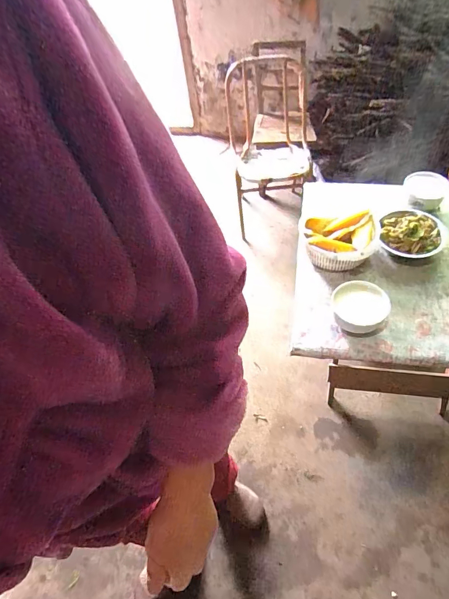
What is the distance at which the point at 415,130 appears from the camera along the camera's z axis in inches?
67.95

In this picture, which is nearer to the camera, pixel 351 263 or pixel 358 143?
pixel 351 263

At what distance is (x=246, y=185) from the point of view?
1.779m

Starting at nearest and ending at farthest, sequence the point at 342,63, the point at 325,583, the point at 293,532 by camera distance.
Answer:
the point at 325,583
the point at 293,532
the point at 342,63

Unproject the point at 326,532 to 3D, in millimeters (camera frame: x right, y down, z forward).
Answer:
(316, 718, 992)

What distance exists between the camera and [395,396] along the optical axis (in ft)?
3.968

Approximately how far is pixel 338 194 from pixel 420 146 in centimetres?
85.4

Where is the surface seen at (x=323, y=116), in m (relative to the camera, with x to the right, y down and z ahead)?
(0.515, -0.864, 1.996)

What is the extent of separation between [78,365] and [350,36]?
222.2 cm

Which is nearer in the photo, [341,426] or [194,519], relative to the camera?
[194,519]

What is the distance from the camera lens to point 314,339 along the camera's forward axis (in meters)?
0.860

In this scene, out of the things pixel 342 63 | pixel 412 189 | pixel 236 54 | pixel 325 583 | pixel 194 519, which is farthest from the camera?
pixel 236 54

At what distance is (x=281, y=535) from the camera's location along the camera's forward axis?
1006 millimetres

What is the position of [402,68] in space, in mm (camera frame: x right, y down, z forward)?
(753, -917, 1666)

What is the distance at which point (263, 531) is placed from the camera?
102.2 cm

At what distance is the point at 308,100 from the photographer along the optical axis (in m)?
2.055

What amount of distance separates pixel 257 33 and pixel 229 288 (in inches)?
86.35

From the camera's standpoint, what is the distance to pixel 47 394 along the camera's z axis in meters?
0.182

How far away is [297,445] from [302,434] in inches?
1.75

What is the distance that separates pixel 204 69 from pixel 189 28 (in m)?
0.173

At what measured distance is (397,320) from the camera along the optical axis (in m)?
0.872

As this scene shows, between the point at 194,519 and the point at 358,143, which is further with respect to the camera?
the point at 358,143

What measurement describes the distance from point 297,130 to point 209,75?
68.4 cm
